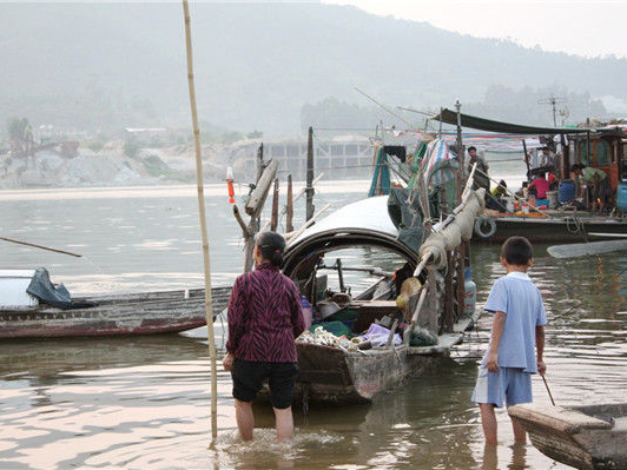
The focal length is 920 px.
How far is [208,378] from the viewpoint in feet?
32.7

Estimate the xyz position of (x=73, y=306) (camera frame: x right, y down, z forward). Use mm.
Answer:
(-3302, 990, 12596)

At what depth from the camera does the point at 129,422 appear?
26.9 ft

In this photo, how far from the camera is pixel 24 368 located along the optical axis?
1098cm

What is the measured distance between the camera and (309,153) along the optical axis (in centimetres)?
1473

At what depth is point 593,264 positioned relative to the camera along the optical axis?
20.9 metres

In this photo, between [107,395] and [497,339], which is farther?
[107,395]

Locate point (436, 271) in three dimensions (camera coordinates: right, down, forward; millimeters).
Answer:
(1319, 391, 9833)

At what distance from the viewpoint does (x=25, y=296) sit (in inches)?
484

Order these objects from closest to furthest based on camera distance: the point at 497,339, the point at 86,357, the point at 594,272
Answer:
the point at 497,339, the point at 86,357, the point at 594,272

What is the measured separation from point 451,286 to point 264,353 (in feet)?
14.9

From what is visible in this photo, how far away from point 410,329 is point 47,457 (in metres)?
3.59

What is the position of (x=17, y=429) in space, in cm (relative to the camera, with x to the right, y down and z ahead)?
(-262, 172, 809)

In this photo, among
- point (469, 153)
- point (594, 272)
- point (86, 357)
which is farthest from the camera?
point (469, 153)

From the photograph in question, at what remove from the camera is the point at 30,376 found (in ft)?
34.5

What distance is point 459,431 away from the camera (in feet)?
24.7

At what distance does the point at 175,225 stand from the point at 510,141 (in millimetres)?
17786

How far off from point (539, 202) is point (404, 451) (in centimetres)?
2065

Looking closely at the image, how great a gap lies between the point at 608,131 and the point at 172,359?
1584 centimetres

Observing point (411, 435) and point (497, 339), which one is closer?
point (497, 339)

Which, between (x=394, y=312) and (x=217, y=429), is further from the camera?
(x=394, y=312)

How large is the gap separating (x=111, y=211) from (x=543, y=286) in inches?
1690

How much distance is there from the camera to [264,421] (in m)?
8.11
